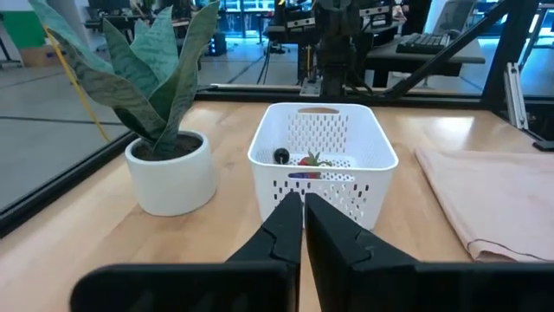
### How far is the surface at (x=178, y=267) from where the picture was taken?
roughly 3.6 centimetres

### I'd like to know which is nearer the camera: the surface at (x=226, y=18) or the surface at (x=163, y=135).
the surface at (x=163, y=135)

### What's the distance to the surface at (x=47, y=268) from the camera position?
roughly 27.1 centimetres

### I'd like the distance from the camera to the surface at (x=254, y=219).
roughly 32.9 centimetres

